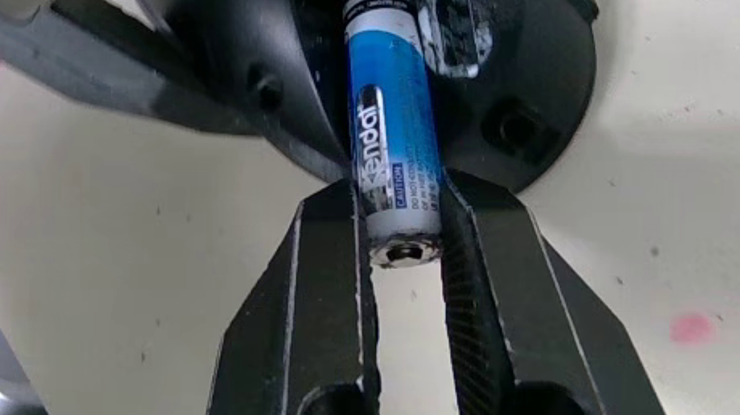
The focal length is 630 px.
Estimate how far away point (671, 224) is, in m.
0.104
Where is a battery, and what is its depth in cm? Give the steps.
Pixel: (391, 137)
Edge pixels: (352, 131), (433, 117)
Size in pixels = √((433 - 352)² + (131 - 117)²) = 82 px
Physical size ≈ 1.3 cm
Distance from the camera = focal length × physical size / size in pixels = 630 × 1.3 / 82 = 10.0 cm
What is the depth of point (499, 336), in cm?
6.3
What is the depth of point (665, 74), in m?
0.107
